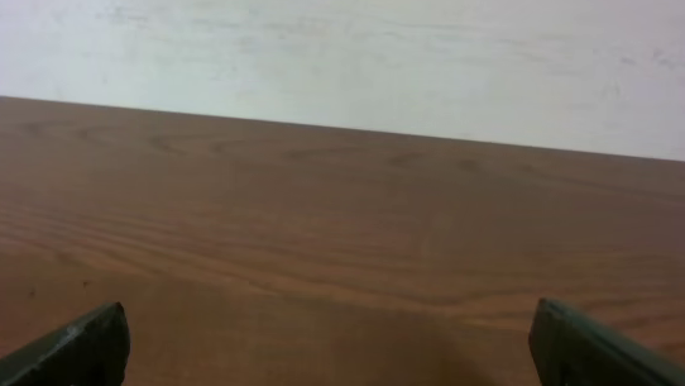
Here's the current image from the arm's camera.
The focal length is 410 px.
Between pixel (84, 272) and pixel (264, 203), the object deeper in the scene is pixel (264, 203).
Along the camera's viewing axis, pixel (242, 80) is 0.587 metres out.
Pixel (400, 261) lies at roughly 0.367 metres from the camera.
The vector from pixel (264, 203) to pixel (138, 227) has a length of 0.124 metres.
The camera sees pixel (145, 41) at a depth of 0.578 metres.
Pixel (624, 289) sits 0.355 metres from the camera.
